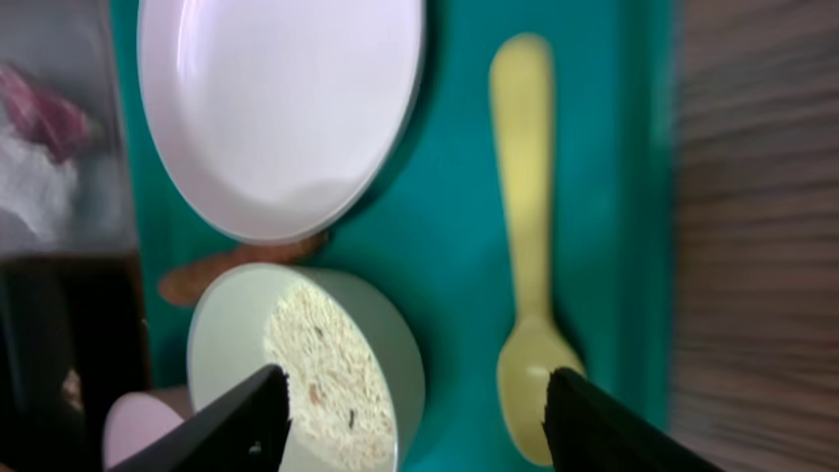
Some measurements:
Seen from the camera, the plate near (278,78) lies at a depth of 22 cm.
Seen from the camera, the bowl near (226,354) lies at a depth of 22 cm.
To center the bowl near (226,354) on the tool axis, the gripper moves 10 cm left and 8 cm down.
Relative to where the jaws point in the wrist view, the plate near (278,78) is 5 cm up.
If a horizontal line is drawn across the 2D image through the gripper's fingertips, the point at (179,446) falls below it.
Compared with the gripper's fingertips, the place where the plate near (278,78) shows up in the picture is higher.
